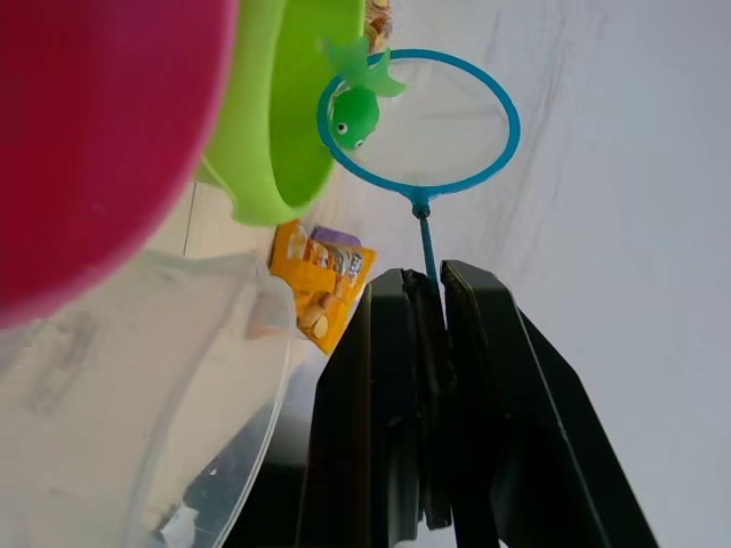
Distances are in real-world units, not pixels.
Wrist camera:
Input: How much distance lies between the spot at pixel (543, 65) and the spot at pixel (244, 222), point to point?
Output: 62.1 centimeters
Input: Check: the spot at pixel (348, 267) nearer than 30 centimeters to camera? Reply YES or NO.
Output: NO
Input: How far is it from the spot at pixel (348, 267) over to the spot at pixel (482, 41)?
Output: 42.3 centimeters
